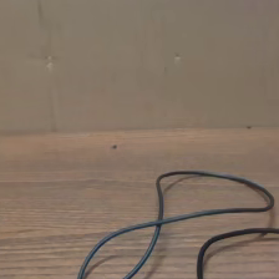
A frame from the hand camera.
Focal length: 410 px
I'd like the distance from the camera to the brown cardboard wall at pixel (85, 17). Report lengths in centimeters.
It's about 58.0 centimeters away.

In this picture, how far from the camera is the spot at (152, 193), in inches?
Depth: 18.6 inches.

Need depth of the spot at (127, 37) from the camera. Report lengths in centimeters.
Looks like 59.0 centimeters.

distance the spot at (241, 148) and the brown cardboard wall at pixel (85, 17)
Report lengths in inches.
11.2 inches or so.

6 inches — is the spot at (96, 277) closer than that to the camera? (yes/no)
No.

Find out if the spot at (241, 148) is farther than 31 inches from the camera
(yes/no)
No.

